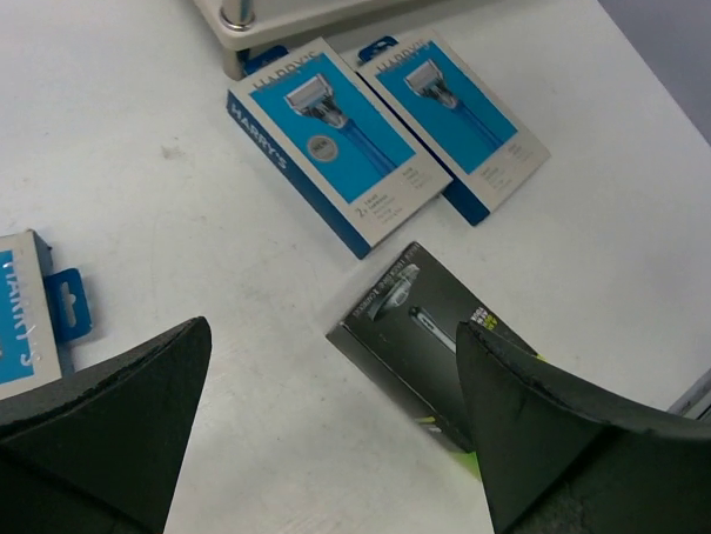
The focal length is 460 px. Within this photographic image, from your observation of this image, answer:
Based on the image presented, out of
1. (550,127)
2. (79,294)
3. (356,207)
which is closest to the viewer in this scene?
(79,294)

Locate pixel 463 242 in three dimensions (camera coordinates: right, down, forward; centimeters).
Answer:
(10.6, -2.4, 45.5)

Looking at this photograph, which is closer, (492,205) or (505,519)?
(505,519)

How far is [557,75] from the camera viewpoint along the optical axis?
0.572m

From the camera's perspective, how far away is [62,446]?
0.072 metres

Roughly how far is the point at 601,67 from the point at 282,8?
1.409ft

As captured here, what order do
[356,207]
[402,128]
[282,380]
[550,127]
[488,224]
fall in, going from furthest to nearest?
[550,127], [488,224], [402,128], [356,207], [282,380]

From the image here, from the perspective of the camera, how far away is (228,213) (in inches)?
15.72

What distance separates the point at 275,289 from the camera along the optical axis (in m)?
0.389

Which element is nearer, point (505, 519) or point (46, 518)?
point (46, 518)

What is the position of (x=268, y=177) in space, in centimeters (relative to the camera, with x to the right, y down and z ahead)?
(-7.9, -8.2, 42.1)

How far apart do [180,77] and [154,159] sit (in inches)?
3.57

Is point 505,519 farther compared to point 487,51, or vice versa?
point 487,51

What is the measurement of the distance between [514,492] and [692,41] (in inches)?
30.18

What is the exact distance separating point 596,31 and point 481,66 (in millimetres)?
212

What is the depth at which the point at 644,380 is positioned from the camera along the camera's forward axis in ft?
1.514

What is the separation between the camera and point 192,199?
0.395 meters

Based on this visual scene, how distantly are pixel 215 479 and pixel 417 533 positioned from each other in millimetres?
162

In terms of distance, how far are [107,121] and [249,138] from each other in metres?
0.121

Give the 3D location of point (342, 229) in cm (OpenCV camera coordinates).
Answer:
(-1.1, -3.2, 40.7)

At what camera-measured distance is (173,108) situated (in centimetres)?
41.7

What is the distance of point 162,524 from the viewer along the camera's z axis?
0.365ft

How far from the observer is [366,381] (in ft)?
1.260
